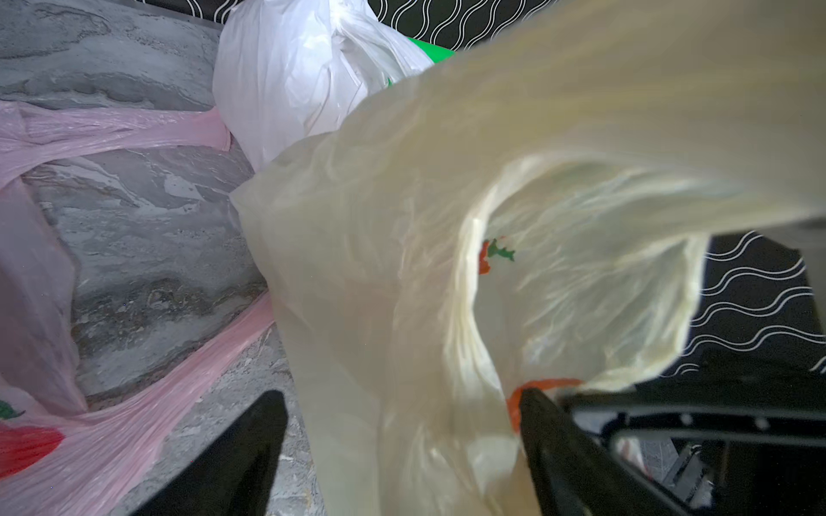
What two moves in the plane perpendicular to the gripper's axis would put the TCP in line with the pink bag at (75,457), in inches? Left by 8.5 inches, down by 4.5 inches.
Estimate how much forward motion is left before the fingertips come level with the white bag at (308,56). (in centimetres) 17.7 centimetres.
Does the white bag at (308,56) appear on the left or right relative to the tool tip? Left.
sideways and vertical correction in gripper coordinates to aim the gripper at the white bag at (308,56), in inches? Left by 2.8 inches, up by 4.2 inches.
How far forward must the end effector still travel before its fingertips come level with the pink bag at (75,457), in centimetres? 4.7 centimetres.
